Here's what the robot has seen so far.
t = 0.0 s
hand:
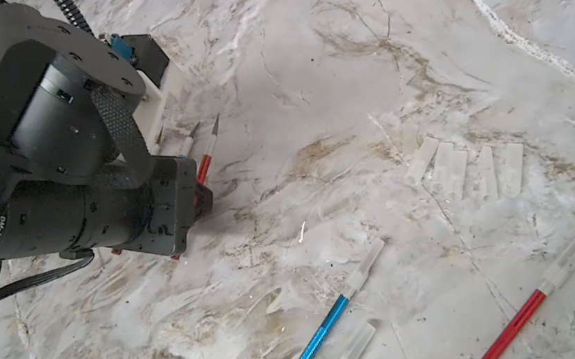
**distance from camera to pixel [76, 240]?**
around 11.5 inches

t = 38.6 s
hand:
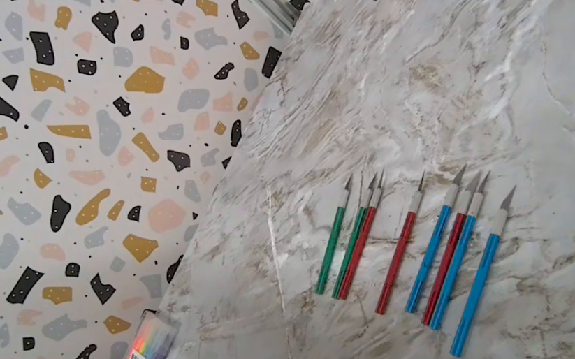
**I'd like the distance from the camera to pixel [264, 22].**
around 35.6 inches

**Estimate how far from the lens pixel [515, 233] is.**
around 13.8 inches

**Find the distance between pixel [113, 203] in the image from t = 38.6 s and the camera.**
around 30.4 inches

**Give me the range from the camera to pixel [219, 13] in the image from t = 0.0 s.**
around 23.1 inches

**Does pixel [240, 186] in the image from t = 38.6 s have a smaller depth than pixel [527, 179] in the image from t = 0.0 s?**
no

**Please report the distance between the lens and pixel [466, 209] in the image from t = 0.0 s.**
around 13.5 inches

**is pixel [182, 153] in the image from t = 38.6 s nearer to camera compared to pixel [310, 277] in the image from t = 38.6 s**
no

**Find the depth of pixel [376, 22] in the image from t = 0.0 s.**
around 18.9 inches

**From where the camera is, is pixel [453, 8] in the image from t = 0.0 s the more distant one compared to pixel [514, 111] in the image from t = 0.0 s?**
yes

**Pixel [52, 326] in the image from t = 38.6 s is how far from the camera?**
around 28.7 inches

